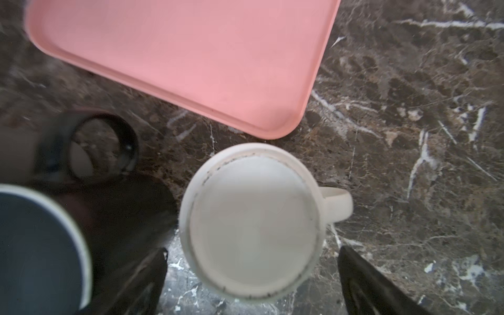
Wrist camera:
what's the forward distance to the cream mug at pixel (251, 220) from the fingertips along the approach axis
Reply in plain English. The forward distance from the fingertips along the tool axis to the cream mug at pixel (251, 220) is 0.8 centimeters.
